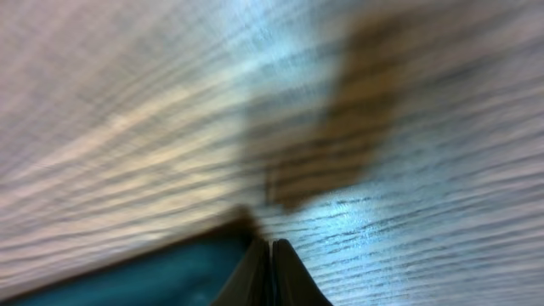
1. Please tell me the depth of point [452, 161] as seen from the camera.
A: 8.4cm B: 1.9cm C: 3.2cm D: 5.2cm
A
2. Tell me the distance from the viewpoint to point [75, 154].
A: 11.8cm B: 23.6cm
A
3. Answer this for the image: point [70, 14] closer to the camera than point [132, 201]?
A: No B: Yes
B
4. Please report the distance between the lens and point [122, 45].
A: 6.2cm B: 9.2cm
B
5. Is the separation between point [209, 138] and the camera under 4cm?
A: No B: Yes
A
